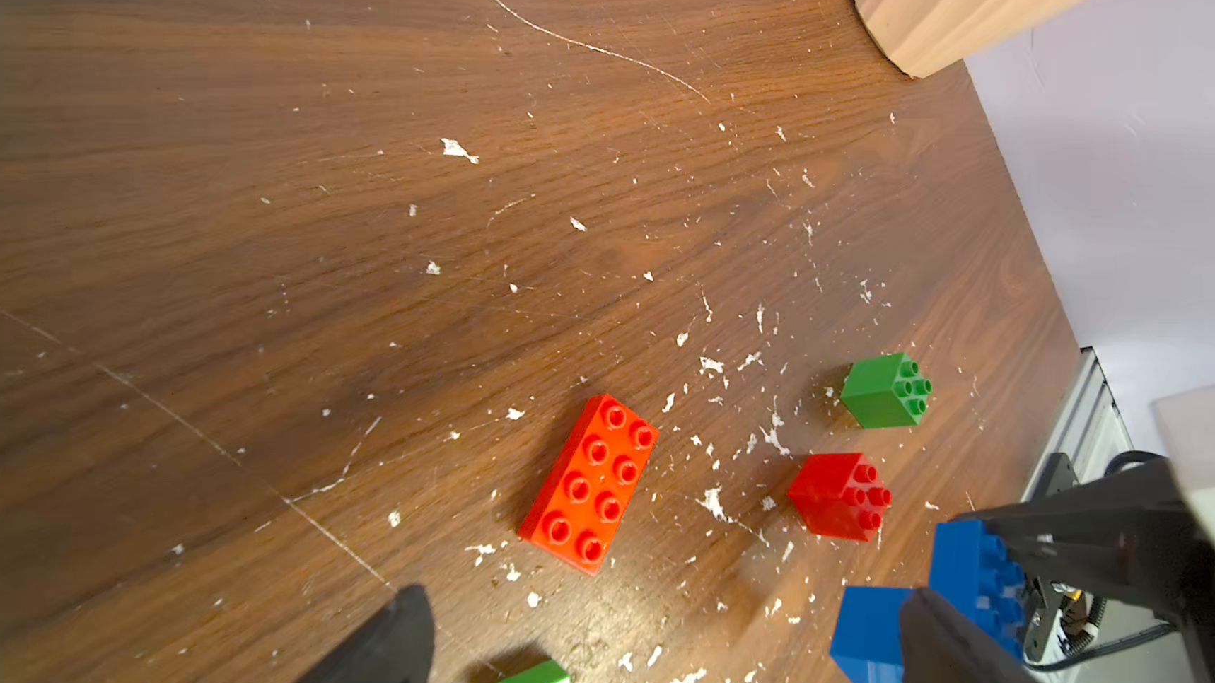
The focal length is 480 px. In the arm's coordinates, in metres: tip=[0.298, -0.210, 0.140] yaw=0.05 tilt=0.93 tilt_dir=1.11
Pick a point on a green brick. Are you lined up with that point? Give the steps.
Green brick: pixel (884, 394)
Spot straight below the gripper: (496, 530)
Error right in the image ≈ 0.219 m
Error up in the image ≈ 0.063 m
Image right, in the arm's axes = (cos(yaw), sin(yaw)) = (cos(0.05), sin(0.05)) = (0.999, 0.050)
Image up, in the arm's axes = (-sin(yaw), cos(yaw)) = (-0.050, 0.999)
Move = error right × image right + error up × image up = 0.219 × (0.999, 0.050) + 0.063 × (-0.050, 0.999) = (0.216, 0.074) m
Goal = tip + move = (0.298, -0.210) + (0.216, 0.074) = (0.514, -0.136) m
Distance to move = √(0.216² + 0.074²) = 0.228 m
Lined up (within 0.02 m)? 0.228 ≥ 0.02, so no
